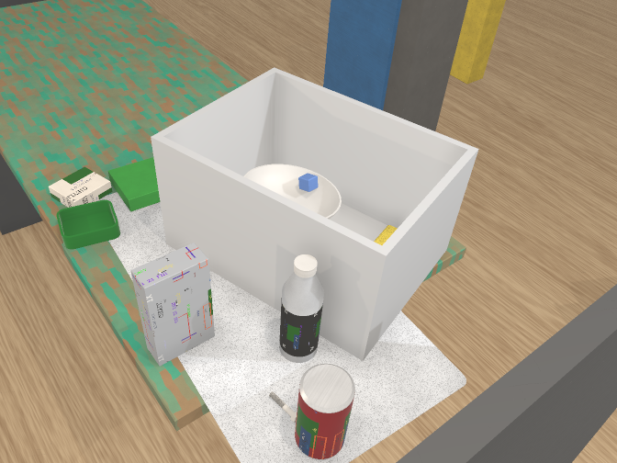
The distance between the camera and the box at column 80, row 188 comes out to 1.044 m.
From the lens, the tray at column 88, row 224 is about 1.009 m away.
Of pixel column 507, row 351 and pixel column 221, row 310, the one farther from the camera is pixel column 507, row 351.
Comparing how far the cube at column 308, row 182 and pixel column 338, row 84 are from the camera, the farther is pixel column 338, row 84.
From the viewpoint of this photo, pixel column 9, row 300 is 1.870 m away.
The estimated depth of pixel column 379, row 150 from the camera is 0.975 m.
